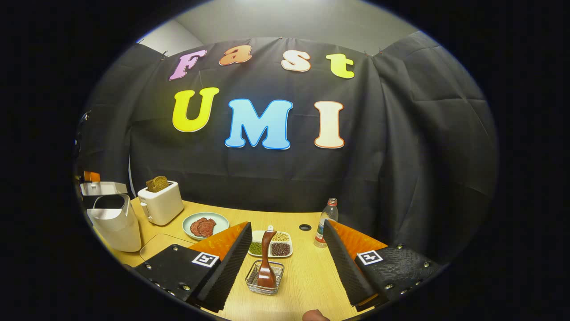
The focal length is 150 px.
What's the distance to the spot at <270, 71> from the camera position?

Around 0.678 metres

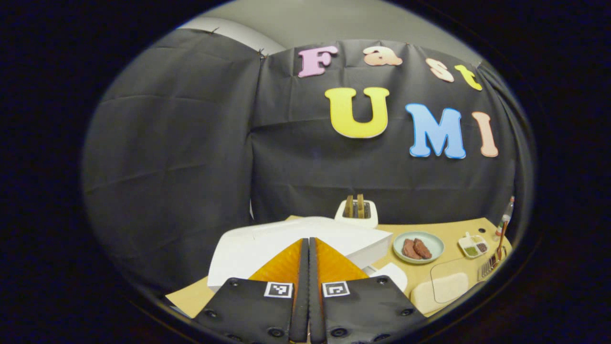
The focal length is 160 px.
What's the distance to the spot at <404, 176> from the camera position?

Around 0.653 metres

